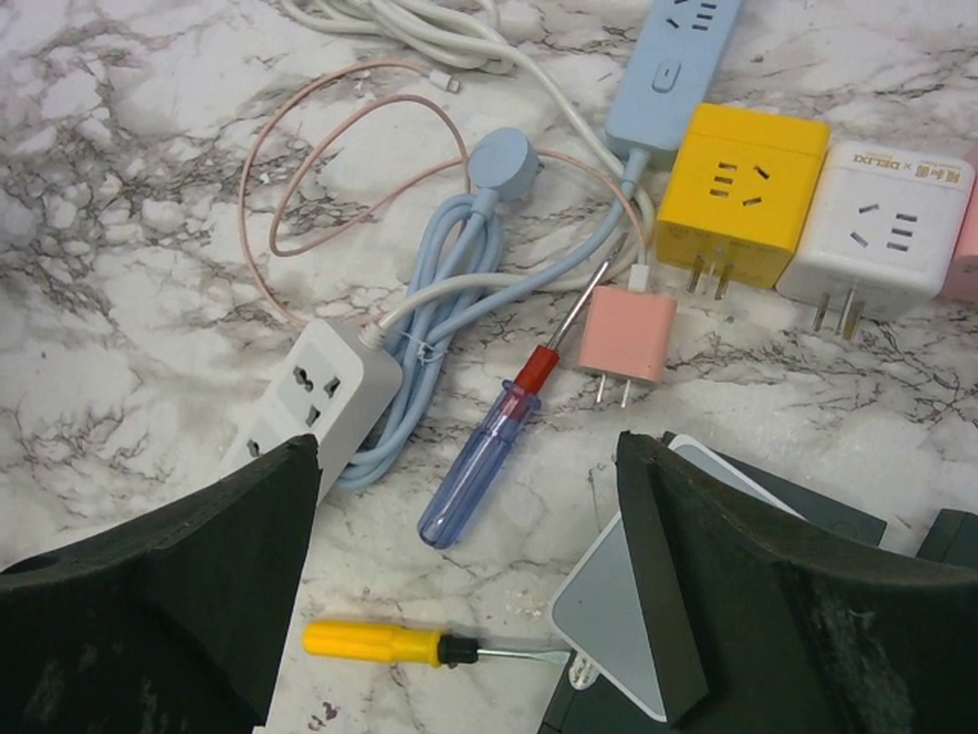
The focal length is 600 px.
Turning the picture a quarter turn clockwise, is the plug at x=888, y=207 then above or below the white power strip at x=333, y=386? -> below
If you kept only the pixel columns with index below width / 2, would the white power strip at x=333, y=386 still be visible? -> yes
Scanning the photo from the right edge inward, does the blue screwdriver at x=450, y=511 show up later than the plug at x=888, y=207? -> yes
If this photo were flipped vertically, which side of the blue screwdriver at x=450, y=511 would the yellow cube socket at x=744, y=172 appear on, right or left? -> right
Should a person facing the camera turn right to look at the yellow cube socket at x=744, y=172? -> no
